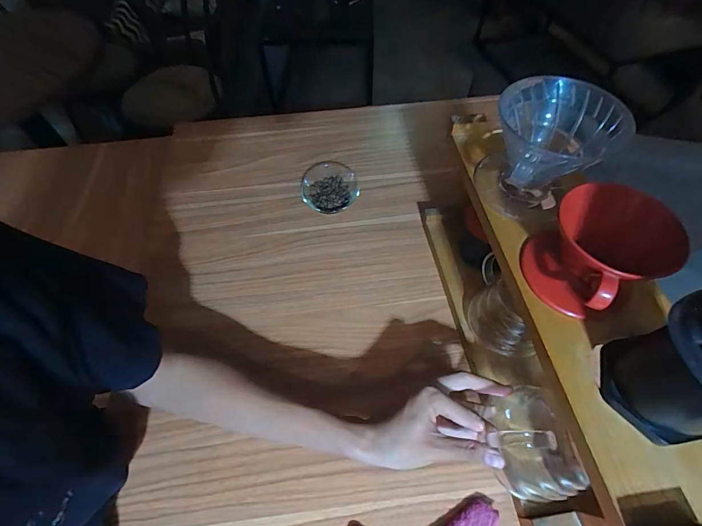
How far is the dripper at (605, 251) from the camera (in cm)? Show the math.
Edge pixels: (527, 284), (671, 210)
Real span ≈ 13.8 cm
Apparent span = √((671 - 527)² + (284 - 210)²) = 162 px
Focal length ≈ 350 px
Depth = focal length × real span / apparent span = 350 × 13.8 / 162 = 29.8 cm
